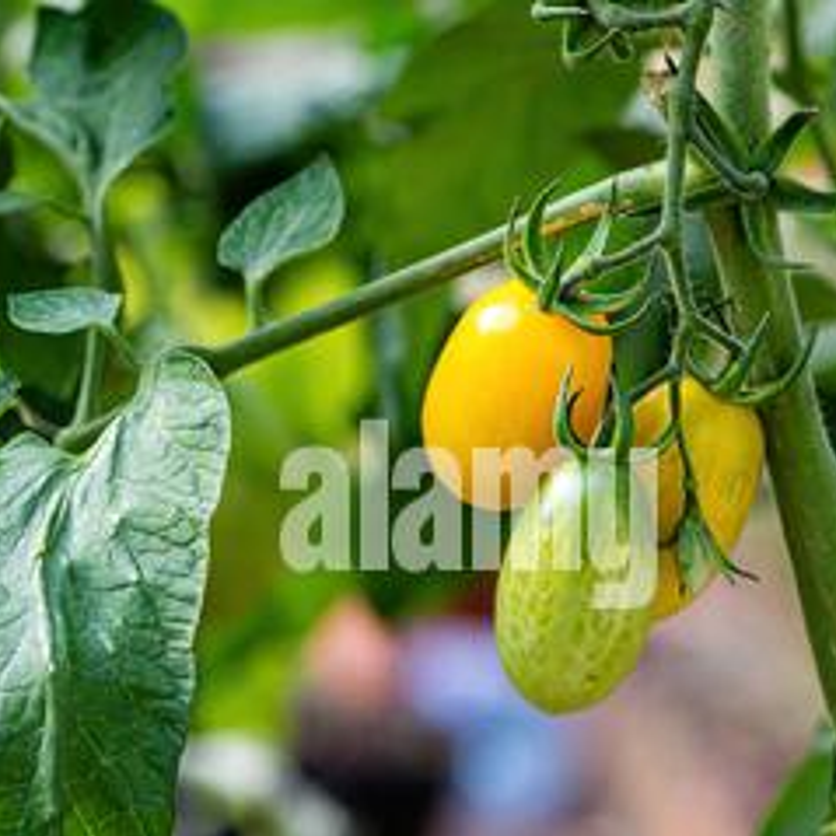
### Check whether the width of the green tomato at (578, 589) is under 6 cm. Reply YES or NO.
YES

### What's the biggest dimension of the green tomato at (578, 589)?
3.9 cm

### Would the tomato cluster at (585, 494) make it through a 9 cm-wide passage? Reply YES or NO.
YES

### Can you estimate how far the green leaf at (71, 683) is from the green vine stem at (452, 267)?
10.0 cm

